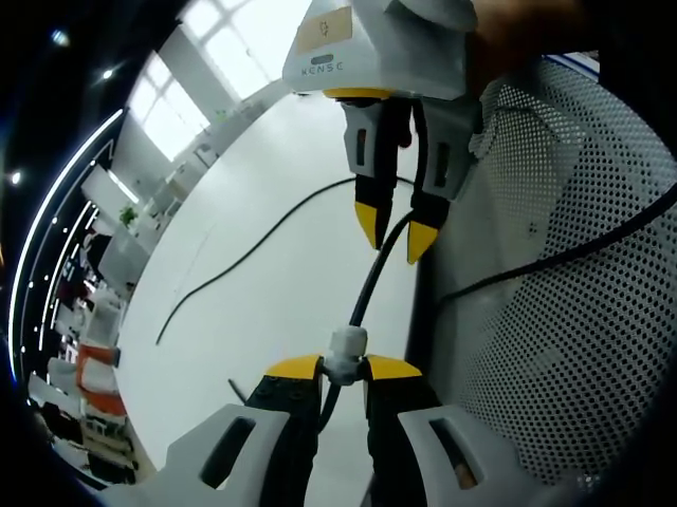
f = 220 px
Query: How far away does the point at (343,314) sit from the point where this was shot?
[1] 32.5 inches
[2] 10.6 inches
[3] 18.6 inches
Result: 2
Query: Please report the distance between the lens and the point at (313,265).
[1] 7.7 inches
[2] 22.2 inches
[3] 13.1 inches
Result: 3
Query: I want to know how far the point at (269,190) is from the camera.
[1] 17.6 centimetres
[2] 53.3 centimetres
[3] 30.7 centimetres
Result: 2
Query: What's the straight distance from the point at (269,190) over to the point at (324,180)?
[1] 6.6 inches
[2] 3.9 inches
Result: 1
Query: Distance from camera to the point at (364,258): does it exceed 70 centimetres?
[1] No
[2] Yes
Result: 1
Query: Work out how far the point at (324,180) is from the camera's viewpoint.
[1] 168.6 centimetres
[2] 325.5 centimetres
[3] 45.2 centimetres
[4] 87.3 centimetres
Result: 3
